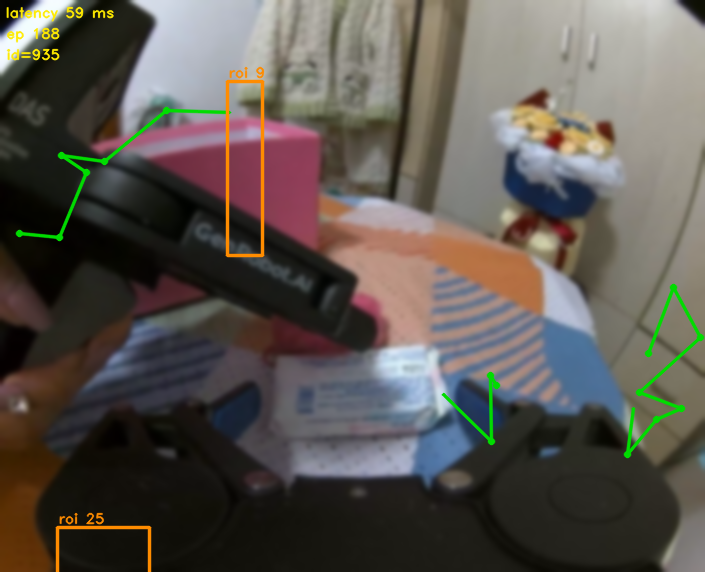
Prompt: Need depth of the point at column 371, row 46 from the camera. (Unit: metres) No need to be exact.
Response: 0.84 metres.

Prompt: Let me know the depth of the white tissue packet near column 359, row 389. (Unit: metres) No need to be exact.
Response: 0.15 metres, roughly.

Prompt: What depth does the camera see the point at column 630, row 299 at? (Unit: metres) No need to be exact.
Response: Close to 0.58 metres.

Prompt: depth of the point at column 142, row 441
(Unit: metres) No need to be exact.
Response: The camera is 0.06 metres from the point at column 142, row 441.

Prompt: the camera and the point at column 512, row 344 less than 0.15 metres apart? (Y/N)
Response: N

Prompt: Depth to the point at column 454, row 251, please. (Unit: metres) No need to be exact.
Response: The depth is 0.32 metres.

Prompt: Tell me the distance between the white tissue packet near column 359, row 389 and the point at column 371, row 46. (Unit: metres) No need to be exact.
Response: About 1.15 metres, straight-line.

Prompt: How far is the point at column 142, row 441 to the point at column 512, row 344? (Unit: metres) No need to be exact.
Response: They're about 0.24 metres apart.

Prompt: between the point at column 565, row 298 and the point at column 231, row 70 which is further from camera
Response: The point at column 231, row 70, by depth.

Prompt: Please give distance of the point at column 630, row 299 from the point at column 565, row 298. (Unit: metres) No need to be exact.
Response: About 0.52 metres.

